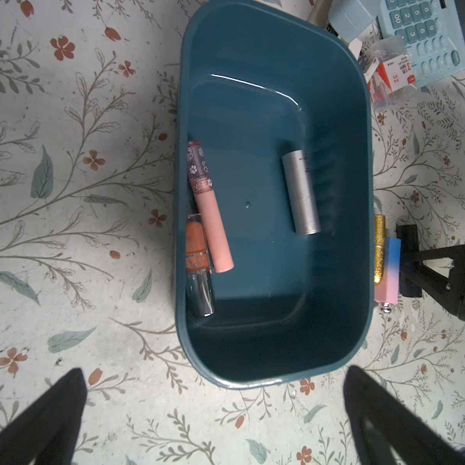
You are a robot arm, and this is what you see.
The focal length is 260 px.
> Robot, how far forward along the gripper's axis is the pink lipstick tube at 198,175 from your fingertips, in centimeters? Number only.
14.2
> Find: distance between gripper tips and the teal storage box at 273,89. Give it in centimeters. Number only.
24.5
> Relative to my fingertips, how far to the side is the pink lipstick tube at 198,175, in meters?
0.011 to the left
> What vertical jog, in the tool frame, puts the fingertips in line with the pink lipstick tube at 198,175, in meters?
0.032 up
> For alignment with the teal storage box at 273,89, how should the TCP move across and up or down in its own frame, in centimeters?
5.9 to the right and 9.0 up
